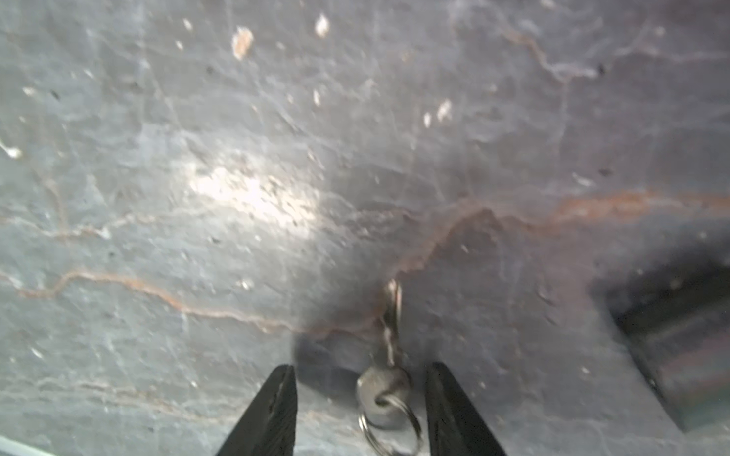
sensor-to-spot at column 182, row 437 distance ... 12.3 centimetres.
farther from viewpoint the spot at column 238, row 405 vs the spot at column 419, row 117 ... The spot at column 238, row 405.
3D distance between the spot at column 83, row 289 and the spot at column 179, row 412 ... 5.0 centimetres.
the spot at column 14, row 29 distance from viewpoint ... 7.7 centimetres.
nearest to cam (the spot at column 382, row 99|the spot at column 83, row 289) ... The spot at column 382, row 99.
